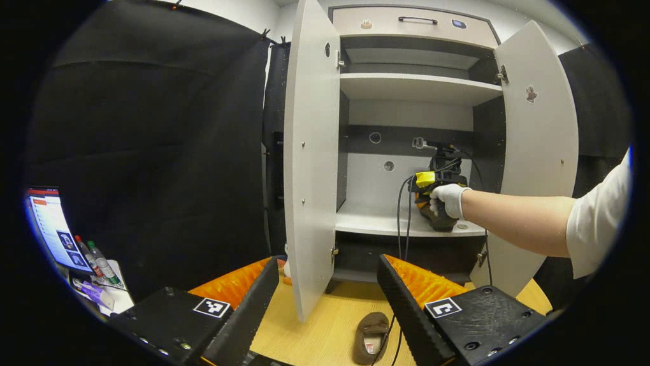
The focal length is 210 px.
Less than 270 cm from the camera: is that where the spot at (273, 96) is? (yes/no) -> Yes
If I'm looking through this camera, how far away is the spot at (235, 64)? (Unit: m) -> Maybe 0.80 m.
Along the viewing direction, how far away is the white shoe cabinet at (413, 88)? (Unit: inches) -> It's about 20 in away.
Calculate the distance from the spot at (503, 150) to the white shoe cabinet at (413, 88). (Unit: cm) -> I get 34 cm.
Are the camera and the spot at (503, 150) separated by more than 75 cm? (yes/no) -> No
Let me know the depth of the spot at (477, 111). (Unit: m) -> Approximately 0.55 m.
